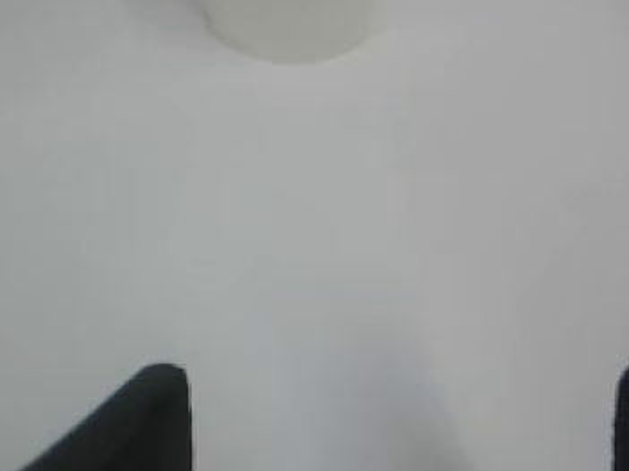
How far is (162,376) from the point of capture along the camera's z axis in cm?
11.5

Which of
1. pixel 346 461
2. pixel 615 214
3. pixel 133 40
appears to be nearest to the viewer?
pixel 346 461

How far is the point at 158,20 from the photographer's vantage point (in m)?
0.263

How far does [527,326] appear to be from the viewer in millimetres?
197

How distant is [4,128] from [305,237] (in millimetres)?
87

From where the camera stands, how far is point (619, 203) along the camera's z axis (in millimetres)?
217

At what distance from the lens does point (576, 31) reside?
256mm

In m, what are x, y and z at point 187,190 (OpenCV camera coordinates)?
(-0.032, -0.011, 0.224)

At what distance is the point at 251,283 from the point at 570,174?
87 millimetres

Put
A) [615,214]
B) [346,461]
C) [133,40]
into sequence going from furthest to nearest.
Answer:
1. [133,40]
2. [615,214]
3. [346,461]

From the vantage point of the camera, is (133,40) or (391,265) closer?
(391,265)

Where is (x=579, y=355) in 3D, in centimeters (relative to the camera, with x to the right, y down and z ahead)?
(5.9, 2.7, 19.2)

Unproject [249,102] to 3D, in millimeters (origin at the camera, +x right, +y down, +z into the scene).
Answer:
(-18, -36, 243)

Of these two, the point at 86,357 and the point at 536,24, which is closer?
the point at 86,357

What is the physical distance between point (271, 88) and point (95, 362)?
91 millimetres

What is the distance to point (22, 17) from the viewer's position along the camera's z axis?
266mm

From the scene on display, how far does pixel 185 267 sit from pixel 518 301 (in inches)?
3.08

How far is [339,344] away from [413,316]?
0.71 inches

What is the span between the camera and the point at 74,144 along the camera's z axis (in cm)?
23.5

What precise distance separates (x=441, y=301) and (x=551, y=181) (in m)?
0.047

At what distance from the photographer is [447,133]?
234 millimetres

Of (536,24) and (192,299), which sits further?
(536,24)

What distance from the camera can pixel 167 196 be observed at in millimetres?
224
